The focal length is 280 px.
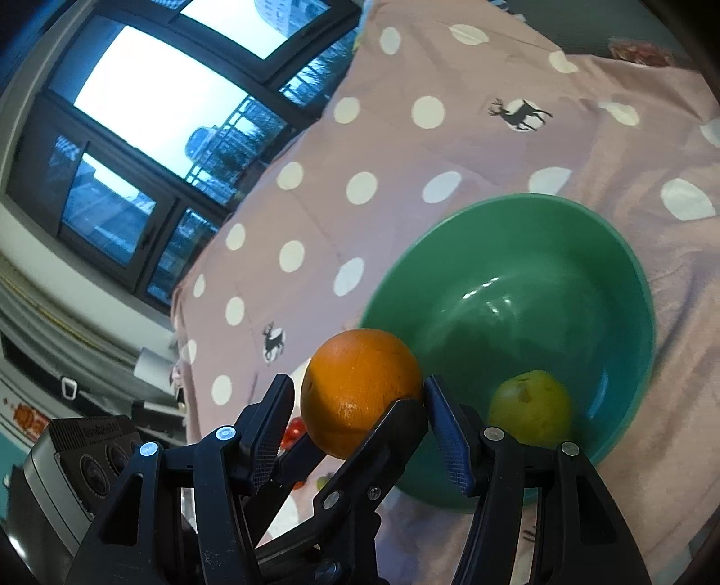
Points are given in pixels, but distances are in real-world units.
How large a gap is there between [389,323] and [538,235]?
0.14 meters

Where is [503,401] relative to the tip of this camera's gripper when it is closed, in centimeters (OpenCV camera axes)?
(7.8, 1.4, 0.2)

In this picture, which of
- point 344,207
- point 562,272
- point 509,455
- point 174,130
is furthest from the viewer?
point 174,130

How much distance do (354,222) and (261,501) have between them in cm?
45.4

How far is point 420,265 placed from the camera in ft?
0.75

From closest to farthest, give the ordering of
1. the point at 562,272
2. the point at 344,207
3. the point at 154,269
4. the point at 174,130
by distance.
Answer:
the point at 562,272 → the point at 344,207 → the point at 174,130 → the point at 154,269

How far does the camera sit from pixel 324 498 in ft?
0.23

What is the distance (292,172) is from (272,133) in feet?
2.44

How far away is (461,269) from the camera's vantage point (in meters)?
0.23

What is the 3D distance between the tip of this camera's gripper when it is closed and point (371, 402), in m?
0.03

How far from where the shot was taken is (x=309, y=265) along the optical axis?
0.52 m

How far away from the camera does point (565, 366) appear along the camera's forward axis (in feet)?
0.50

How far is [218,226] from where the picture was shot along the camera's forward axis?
1.12 m

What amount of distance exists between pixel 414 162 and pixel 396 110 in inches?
5.05

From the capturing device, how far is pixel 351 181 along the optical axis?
1.658 feet

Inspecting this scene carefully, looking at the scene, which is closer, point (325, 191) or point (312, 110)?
point (325, 191)

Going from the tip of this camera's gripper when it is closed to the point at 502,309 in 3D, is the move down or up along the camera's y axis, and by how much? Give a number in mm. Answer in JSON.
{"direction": "up", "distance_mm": 36}

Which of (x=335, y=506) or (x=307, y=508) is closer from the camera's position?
(x=335, y=506)

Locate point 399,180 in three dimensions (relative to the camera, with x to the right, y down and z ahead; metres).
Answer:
(0.071, -0.222, 0.442)

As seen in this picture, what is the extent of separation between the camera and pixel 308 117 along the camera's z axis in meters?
0.99

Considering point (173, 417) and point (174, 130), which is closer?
point (174, 130)

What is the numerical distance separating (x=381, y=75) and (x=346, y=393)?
593mm

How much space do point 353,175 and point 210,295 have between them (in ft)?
1.53

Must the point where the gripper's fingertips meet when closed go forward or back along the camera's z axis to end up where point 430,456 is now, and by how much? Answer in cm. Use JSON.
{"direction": "forward", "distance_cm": 2.4}

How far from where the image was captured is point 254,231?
0.59 meters

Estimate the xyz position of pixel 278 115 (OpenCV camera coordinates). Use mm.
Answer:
(-346, -839, 963)

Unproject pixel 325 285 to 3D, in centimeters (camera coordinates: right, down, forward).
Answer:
(-5.7, -3.8, 47.3)
